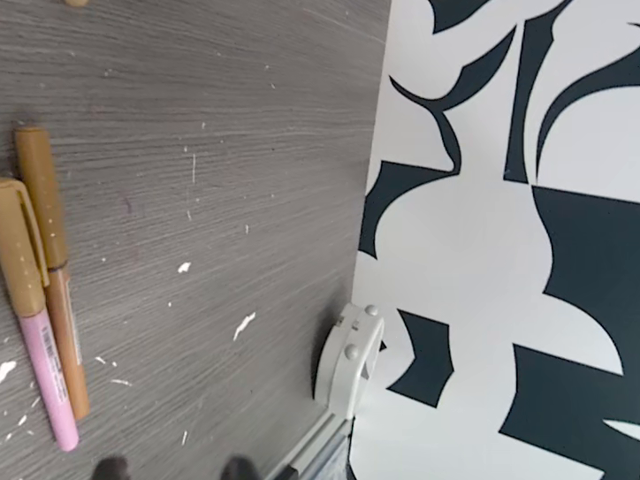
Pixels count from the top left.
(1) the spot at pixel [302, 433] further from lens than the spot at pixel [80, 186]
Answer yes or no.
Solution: yes
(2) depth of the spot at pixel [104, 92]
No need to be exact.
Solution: Roughly 26 centimetres from the viewpoint.
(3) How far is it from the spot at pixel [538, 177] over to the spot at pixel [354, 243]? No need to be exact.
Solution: 20 centimetres
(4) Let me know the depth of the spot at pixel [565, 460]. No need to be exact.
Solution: I'd say 75 centimetres.
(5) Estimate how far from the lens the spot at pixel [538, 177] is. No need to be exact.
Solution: It's about 71 centimetres away.
